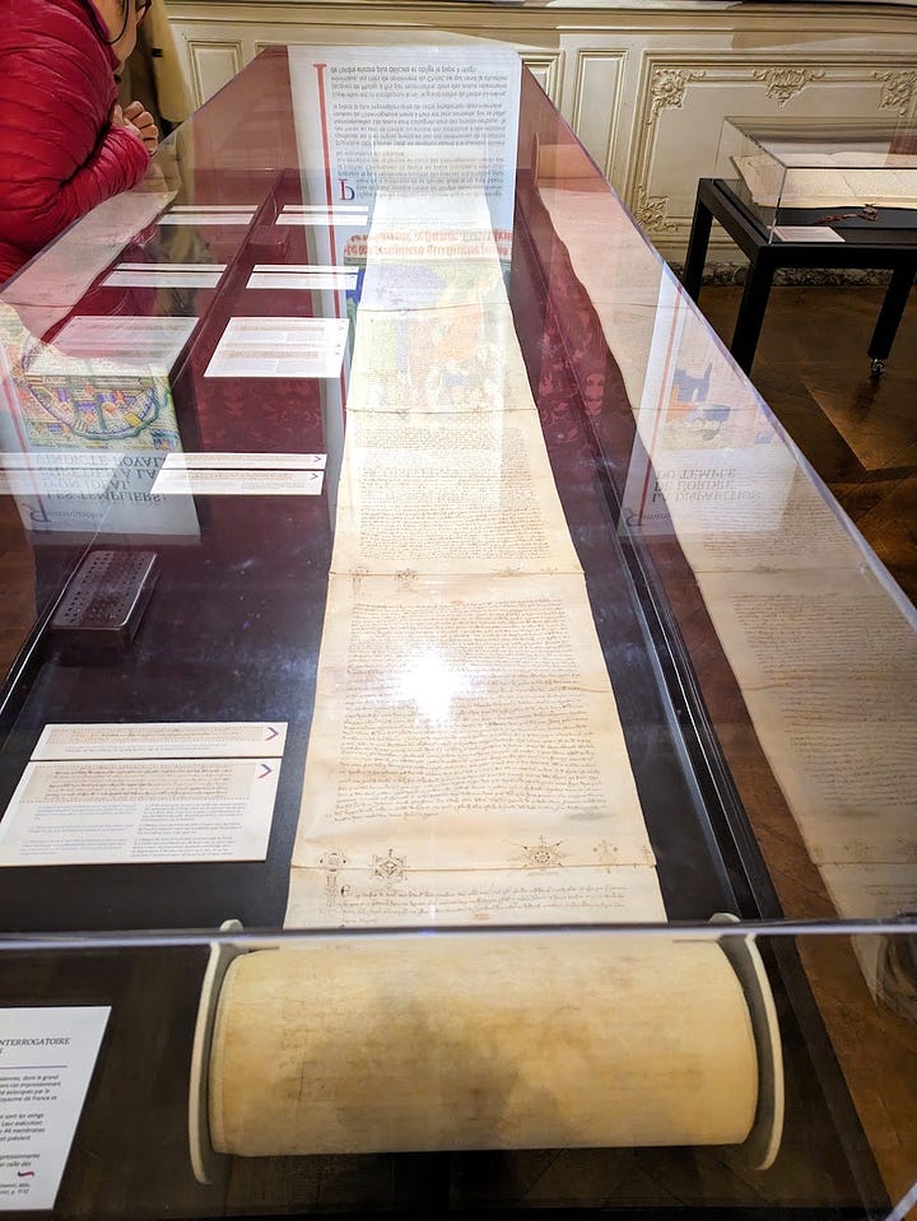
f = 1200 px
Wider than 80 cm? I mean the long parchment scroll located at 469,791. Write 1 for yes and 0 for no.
0
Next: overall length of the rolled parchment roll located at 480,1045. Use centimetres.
53.1 cm
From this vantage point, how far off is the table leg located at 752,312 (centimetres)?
374.6 cm
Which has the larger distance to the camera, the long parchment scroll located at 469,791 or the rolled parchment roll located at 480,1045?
the long parchment scroll
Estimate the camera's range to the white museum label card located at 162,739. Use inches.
62.3 in
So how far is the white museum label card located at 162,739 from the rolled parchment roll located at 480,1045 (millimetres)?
643 mm
